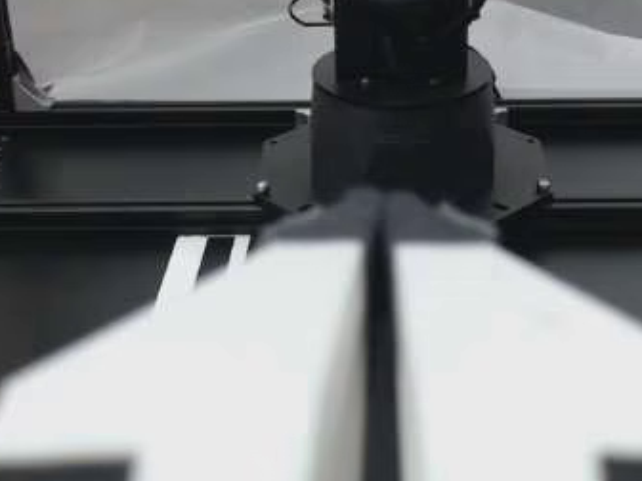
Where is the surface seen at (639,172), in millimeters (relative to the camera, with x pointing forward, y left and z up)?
(834, -220, 47)

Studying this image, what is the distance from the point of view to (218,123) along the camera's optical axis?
908 mm

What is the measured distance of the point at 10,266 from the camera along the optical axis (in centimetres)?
74.2

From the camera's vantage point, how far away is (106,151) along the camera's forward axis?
87.9cm

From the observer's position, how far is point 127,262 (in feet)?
2.422

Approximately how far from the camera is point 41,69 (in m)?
1.017

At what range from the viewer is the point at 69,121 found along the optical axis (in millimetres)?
914

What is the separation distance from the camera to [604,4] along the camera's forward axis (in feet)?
3.429

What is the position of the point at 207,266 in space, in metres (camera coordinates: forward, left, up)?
(0.738, 0.068, -0.015)

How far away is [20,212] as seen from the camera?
2.528ft

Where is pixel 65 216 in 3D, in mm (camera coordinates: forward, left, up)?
(771, 160, 15)

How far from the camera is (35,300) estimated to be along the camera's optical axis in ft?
2.318
